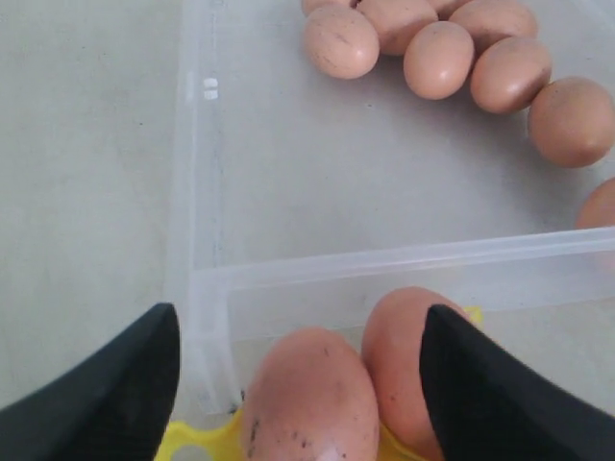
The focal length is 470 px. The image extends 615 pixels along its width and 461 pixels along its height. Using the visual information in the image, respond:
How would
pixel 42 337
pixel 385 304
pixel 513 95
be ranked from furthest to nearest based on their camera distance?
1. pixel 513 95
2. pixel 42 337
3. pixel 385 304

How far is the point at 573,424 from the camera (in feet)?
0.23

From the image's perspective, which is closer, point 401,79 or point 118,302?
point 118,302

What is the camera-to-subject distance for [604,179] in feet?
0.90

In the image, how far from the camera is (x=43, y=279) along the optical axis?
0.24 meters

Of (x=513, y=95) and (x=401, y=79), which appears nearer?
(x=513, y=95)

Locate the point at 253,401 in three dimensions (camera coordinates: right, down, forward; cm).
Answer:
(-1.5, 5.5, 13.8)

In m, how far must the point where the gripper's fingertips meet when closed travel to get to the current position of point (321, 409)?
0.02

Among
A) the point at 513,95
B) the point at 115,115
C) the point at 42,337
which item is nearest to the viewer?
the point at 42,337

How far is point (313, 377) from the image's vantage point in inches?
5.25

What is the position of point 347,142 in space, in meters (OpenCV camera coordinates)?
(0.026, -0.043, 0.298)

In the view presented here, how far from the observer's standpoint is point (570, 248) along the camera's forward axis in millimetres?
171

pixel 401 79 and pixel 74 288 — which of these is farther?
pixel 401 79

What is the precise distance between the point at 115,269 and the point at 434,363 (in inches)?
7.45

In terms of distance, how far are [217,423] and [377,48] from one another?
0.23 meters

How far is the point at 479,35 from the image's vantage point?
29.6 centimetres

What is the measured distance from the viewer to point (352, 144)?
0.30 metres

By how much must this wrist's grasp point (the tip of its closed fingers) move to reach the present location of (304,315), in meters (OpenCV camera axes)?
(0.000, 0.014, 0.086)

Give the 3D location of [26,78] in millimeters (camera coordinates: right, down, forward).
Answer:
(-207, -98, 353)

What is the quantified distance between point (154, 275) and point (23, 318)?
0.06 m

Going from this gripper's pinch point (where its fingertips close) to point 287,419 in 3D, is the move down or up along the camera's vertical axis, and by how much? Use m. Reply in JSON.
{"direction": "down", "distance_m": 0.024}

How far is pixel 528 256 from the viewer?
0.17 meters

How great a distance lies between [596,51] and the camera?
1.164ft

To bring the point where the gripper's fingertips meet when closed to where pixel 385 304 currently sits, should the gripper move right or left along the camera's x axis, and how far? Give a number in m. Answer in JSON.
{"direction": "right", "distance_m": 0.027}

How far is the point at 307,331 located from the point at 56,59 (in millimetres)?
331

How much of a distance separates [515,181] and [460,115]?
6.1cm

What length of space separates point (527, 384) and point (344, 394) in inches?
2.36
